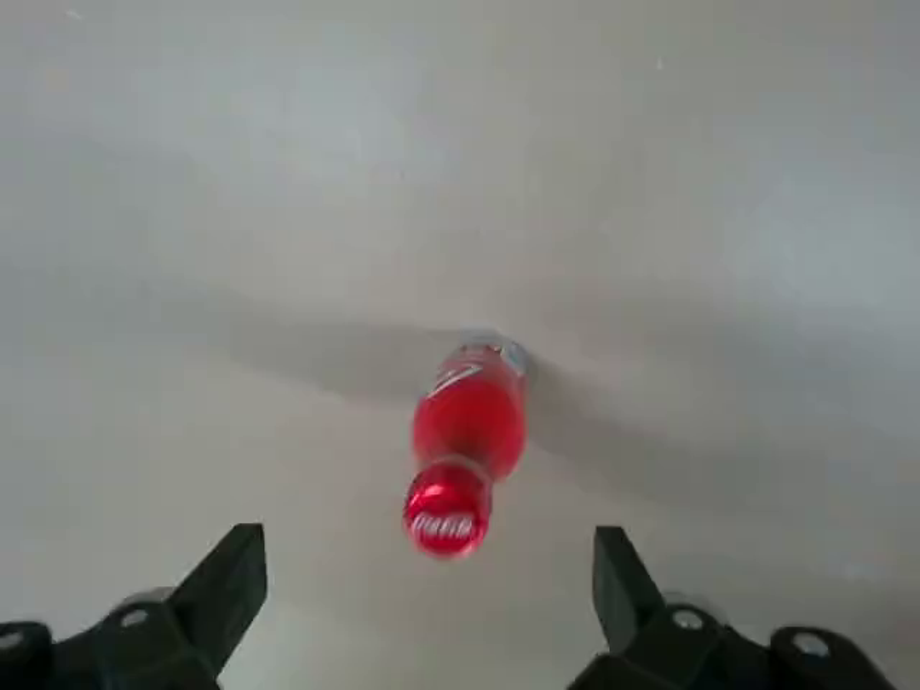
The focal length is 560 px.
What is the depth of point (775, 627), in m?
0.39
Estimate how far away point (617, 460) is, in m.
0.37
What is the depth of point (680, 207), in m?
0.33
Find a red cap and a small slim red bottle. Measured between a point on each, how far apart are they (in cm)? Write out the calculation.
Red cap: pixel (449, 502), depth ≈ 18.7 cm
Small slim red bottle: pixel (470, 420), depth ≈ 23.7 cm
Offset across the image ≈ 2.3 cm
Depth offset = 23.7 - 18.7 = 5.0 cm
Total distance = √(offset across the image² + depth offset²) = √(2.3² + 5.0²) = 5.5 cm
